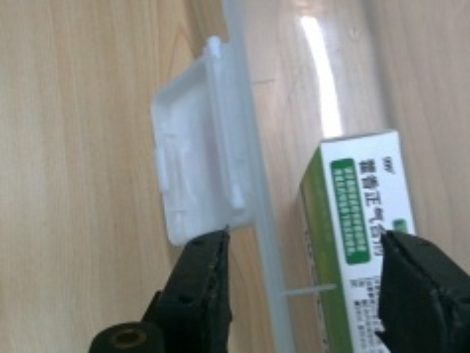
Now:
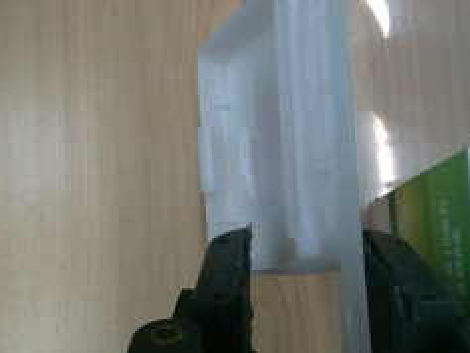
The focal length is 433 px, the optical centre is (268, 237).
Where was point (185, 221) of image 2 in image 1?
[162, 221]
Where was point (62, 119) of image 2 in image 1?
[64, 155]
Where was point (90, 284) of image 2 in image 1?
[94, 275]
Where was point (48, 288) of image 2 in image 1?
[62, 281]
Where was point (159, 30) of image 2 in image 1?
[132, 86]
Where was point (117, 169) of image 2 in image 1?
[109, 188]
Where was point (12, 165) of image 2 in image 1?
[28, 192]
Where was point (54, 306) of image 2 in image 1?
[67, 294]
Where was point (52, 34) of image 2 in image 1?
[52, 94]
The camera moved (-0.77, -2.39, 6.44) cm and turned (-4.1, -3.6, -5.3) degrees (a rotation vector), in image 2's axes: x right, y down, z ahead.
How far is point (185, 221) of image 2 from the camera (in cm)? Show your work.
Same point in image 1: (162, 221)
Lens distortion: small
Corrected for the turn = (162, 221) rotated by (4.1, 3.6, 5.3) degrees = (193, 182)
Disparity in y = 182 - 221 = -39 px
Pixels from centre = 182 - 237 = -55 px
Depth = (focal length × move down - pixels from centre × move ahead) / disparity = (433 × (-2.39) - (-55) × 6.44) / (-39) = (-1034.87 - (-354.2)) / (-39) = -680.67 / (-39) = 17.5 cm
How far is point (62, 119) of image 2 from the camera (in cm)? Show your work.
Same point in image 1: (64, 155)
Lens distortion: small
Corrected for the turn = (64, 155) rotated by (4.1, 3.6, 5.3) degrees = (103, 108)
Disparity in x = 103 - 62 = 41 px
Pixels from centre = 103 - 268 = -165 px
Depth = (focal length × move right - pixels from centre × move ahead) / disparity = (433 × (-0.77) - (-165) × 6.44) / 41 = (-333.41 - (-1062.6)) / 41 = 729.19 / 41 = 17.8 cm
